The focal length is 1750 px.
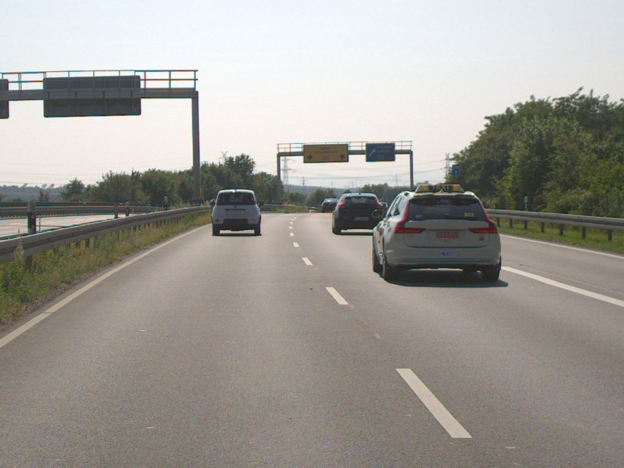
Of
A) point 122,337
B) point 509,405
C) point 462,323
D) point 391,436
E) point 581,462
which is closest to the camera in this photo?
point 581,462

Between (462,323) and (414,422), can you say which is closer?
(414,422)

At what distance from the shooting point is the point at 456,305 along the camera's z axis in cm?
2221

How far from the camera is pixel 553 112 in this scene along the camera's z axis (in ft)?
248

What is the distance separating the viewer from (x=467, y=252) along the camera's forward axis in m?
26.6

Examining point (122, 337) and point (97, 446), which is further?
point (122, 337)

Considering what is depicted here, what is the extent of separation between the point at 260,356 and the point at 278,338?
1.93 meters

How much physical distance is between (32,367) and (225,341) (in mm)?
2947

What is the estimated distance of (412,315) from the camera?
66.3 feet

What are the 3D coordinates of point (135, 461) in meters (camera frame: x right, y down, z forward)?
(-0.97, 1.24, 9.59)

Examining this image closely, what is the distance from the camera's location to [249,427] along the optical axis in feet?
36.2

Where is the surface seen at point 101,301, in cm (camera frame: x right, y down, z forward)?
(-275, 88, 2268)

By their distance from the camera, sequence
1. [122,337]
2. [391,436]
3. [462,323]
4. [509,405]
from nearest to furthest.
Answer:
[391,436]
[509,405]
[122,337]
[462,323]

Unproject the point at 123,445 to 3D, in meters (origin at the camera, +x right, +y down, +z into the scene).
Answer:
(-1.10, 1.22, 10.14)

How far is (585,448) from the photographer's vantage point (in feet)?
33.9

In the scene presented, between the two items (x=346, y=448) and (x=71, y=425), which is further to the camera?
(x=71, y=425)

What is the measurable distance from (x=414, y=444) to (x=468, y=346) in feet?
20.3

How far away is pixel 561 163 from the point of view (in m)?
74.9

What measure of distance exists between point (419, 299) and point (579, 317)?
3.49 metres

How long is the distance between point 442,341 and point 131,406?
224 inches

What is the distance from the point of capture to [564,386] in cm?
1336

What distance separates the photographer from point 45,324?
61.7 feet

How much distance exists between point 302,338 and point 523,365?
3.13 meters
